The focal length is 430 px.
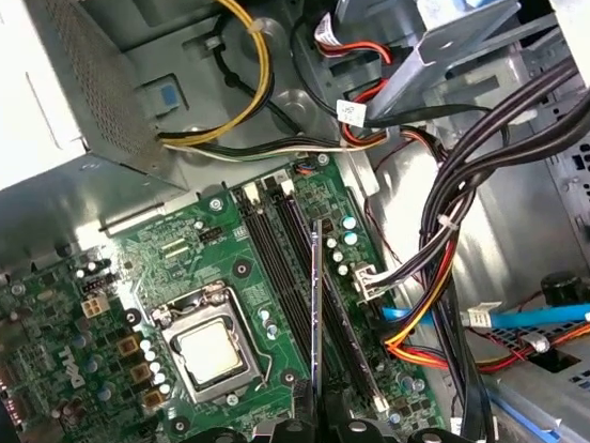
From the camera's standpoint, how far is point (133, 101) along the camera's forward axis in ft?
0.731

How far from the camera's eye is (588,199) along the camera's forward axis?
0.287 m

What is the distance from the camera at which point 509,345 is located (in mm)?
225

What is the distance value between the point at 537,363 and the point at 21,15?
254mm

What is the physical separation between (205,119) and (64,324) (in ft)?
0.516

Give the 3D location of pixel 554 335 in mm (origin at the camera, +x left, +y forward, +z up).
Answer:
(-135, 219, -60)

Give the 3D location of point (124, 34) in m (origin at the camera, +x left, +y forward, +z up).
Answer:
(0.104, 0.258, 0.114)

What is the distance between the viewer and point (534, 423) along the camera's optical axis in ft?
0.605

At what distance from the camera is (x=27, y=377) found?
0.258m

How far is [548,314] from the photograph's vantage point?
0.231 m

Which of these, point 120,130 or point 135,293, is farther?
point 135,293

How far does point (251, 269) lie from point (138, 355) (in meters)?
0.089

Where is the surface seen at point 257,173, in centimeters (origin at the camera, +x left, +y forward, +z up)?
(2.5, 27.6, 3.1)

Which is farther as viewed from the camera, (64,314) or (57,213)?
(64,314)

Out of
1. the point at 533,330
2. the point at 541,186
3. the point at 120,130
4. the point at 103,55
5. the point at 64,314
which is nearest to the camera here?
the point at 120,130

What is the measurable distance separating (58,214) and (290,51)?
17.6cm

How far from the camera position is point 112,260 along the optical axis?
0.262m

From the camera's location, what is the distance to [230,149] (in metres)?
0.258

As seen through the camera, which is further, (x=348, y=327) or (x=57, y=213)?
(x=348, y=327)

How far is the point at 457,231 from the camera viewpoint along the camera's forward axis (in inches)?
8.58

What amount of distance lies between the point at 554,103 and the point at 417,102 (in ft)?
0.424

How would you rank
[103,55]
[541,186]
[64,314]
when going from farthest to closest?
[541,186], [64,314], [103,55]

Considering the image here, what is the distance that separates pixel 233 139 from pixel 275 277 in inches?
3.67
